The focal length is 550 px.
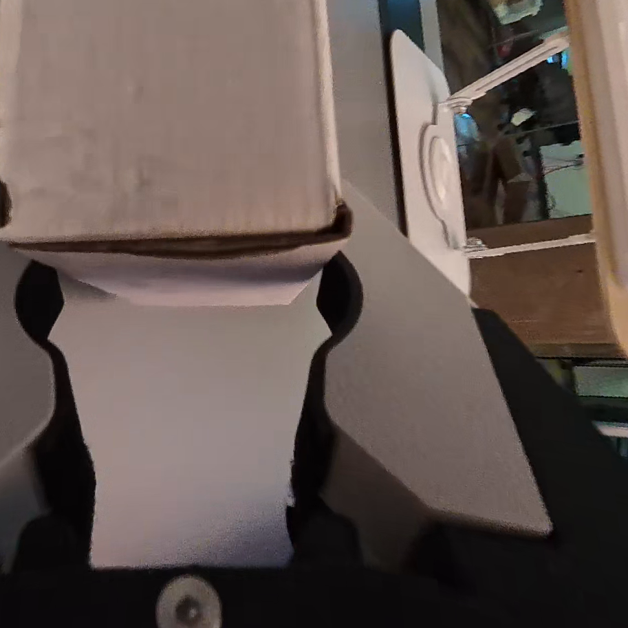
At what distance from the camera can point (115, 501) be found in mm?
179

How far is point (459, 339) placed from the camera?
0.093 meters

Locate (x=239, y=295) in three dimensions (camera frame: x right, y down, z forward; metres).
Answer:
(-0.019, -0.005, 0.129)

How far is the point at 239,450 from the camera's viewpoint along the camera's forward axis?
0.240 metres

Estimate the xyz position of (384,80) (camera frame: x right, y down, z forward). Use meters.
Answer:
(0.050, -0.182, 0.426)

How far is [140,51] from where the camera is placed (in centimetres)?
7.8

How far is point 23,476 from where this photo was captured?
6.5 cm

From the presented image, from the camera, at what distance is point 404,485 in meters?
0.072

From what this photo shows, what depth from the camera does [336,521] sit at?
67 mm

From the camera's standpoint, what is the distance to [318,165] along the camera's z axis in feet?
0.267

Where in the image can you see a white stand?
(422, 137)

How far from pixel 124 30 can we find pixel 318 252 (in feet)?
0.154
